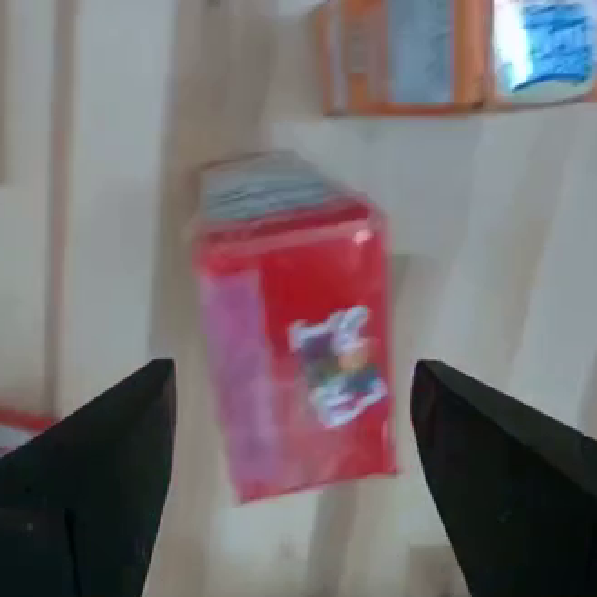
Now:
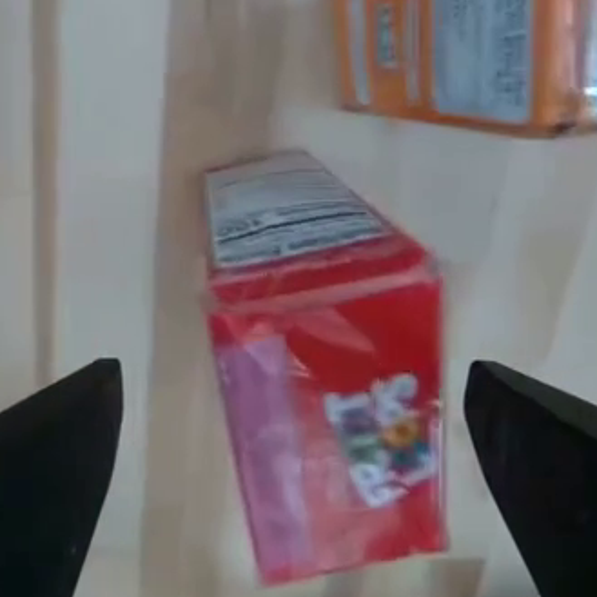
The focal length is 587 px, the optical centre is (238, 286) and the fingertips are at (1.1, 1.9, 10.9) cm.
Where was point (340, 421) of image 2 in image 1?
[304, 347]
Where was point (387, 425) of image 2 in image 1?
[343, 352]
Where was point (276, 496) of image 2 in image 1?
[249, 416]
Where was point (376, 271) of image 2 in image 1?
[332, 221]
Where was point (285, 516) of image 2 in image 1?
[257, 435]
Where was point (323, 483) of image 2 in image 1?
[289, 404]
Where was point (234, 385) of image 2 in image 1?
[214, 316]
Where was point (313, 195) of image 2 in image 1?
[290, 175]
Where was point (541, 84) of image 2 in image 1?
[461, 70]
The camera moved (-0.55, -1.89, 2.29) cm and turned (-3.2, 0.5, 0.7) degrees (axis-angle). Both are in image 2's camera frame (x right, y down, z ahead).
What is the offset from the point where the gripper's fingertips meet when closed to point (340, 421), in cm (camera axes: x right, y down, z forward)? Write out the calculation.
Match in image 1: (304, 347)
Lens distortion: small
Without the rotation = (304, 347) rotated by (3.2, -0.5, -0.7) degrees = (299, 313)
Parallax in y = 313 - 421 = -108 px
Pixels from centre = 313 - 286 = 27 px
Depth = (focal length * move down - pixels from centre * move ahead) / parallax = (587 * (-1.89) - 27 * 2.29) / (-108) = (-1109.43 - 61.83) / (-108) = -1171.26 / (-108) = 10.8 cm
Right of the camera = (x - centre x) * depth / focal length = (340 - 238) * 10.8 / 587 = 1.9 cm
Down from the camera = (y - centre y) * depth / focal length = (421 - 286) * 10.8 / 587 = 2.5 cm
Offset = (right, down, depth) - fingertips = (1.9, 2.5, 10.8) - (1.1, 1.9, 10.9) = (0.8, 0.6, -0.1) cm
Is that point where the fingertips would close? yes
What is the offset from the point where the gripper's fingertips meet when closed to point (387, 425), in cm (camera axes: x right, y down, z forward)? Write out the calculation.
Match in image 1: (343, 352)
Lens distortion: small
Without the rotation = (343, 352) rotated by (3.2, -0.5, -0.7) degrees = (338, 318)
Parallax in y = 318 - 425 = -107 px
Pixels from centre = 318 - 286 = 32 px
Depth = (focal length * move down - pixels from centre * move ahead) / parallax = (587 * (-1.89) - 32 * 2.29) / (-107) = (-1109.43 - 73.28) / (-107) = -1182.71 / (-107) = 11.1 cm
Right of the camera = (x - centre x) * depth / focal length = (387 - 238) * 11.1 / 587 = 2.8 cm
Down from the camera = (y - centre y) * depth / focal length = (425 - 286) * 11.1 / 587 = 2.6 cm
Offset = (right, down, depth) - fingertips = (2.8, 2.6, 11.1) - (1.1, 1.9, 10.9) = (1.7, 0.7, 0.2) cm
Is that point where the fingertips would close? yes
